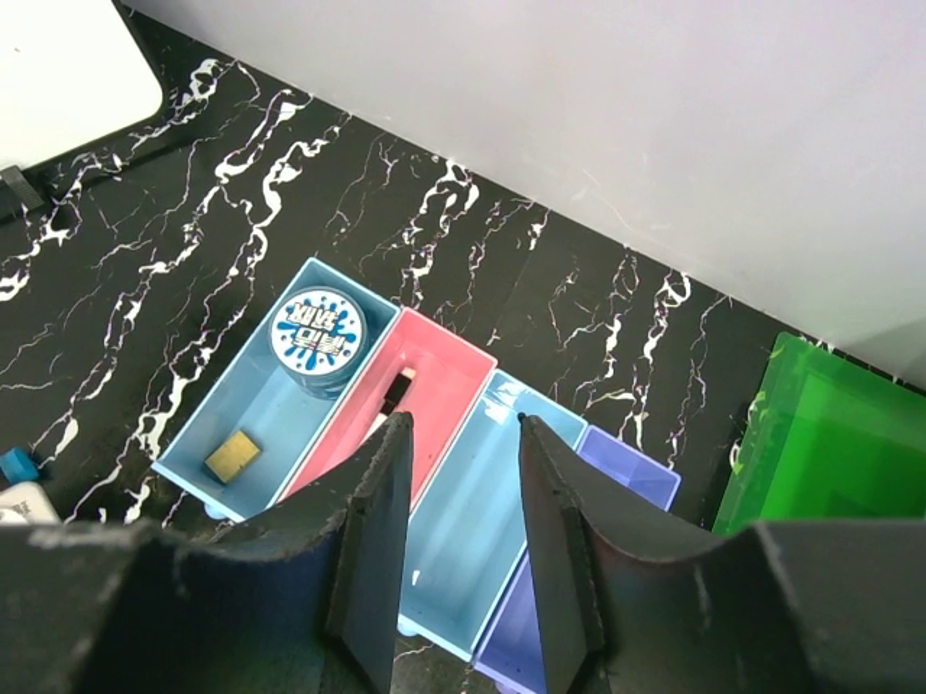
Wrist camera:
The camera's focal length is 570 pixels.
<question>Jaw opening for the blue roll at pixel (319, 328)?
A) 0.115 m B) 0.034 m C) 0.062 m D) 0.018 m</question>
<answer>C</answer>
<question>what is distance of the blue roll at pixel (319, 328) to the camera
A) 0.200 m B) 0.372 m C) 0.693 m</question>
<answer>B</answer>
<question>In this picture, how far from the camera is the bins at pixel (456, 521)?
A) 0.258 m B) 0.422 m</question>
<answer>B</answer>
